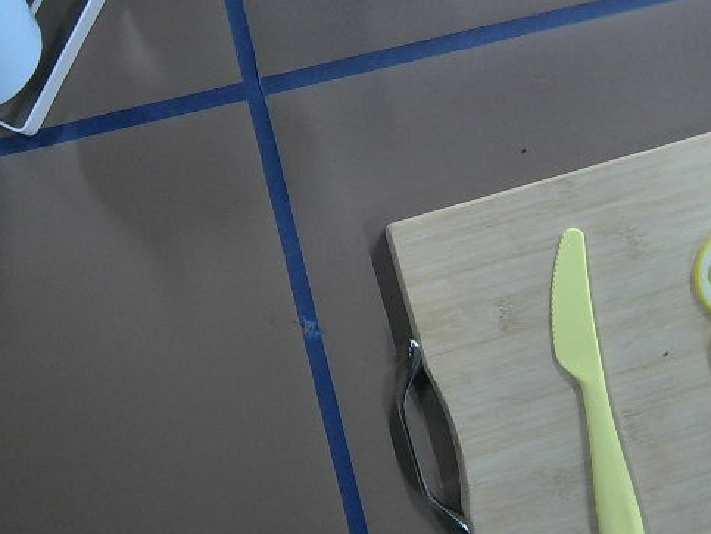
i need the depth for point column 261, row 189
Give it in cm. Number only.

37.2

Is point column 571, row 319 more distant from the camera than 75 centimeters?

no

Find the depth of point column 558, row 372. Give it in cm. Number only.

36.9

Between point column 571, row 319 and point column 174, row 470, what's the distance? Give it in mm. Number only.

228

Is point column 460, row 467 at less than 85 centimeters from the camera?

yes

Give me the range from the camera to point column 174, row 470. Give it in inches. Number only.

14.6

